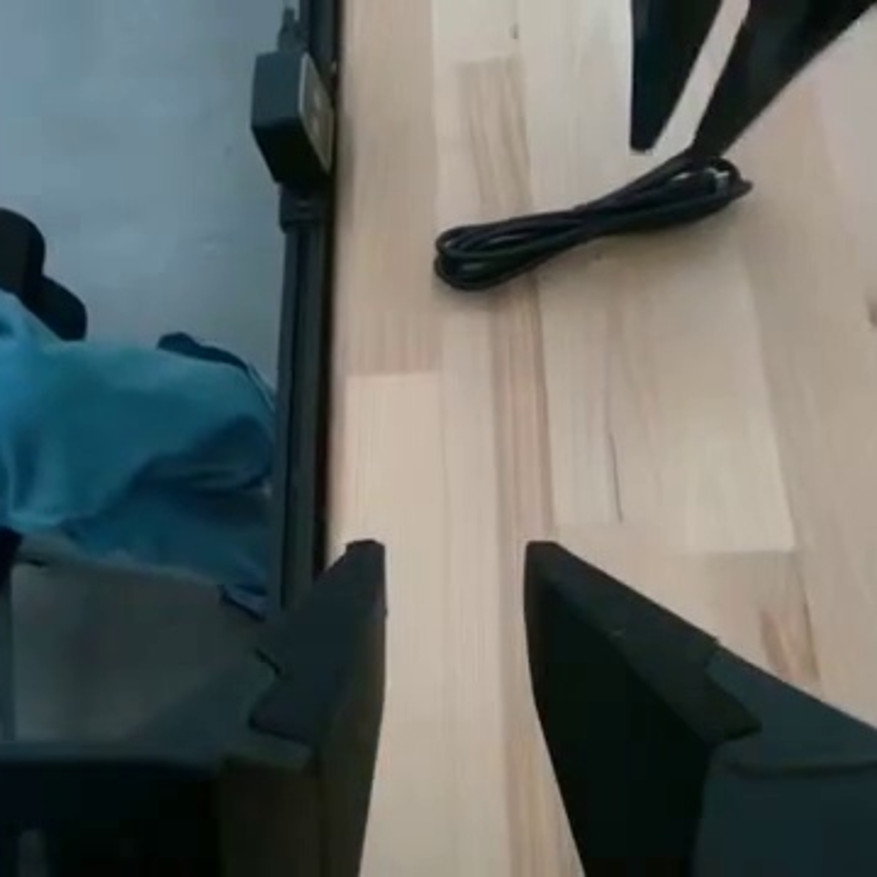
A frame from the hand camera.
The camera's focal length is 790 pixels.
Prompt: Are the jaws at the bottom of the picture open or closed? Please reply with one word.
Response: Open

Prompt: How far forward is the black frame rail at <303, 291>, measured from the fingertips along where the gripper points? In mm, please. Just the number.
Response: 268

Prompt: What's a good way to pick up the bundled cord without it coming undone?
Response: Grip it gently around the middle so all the loops are held together.

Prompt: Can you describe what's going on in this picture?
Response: A light wooden surface with visible planks holds a looped bundle of black cable, with the tips of another dark tool reaching in just above it. Two dark gripper jaws rise from the bottom of the view. On the left, a black rail runs along the edge of the wood, and beyond it are some blue fabric and a grey floor.

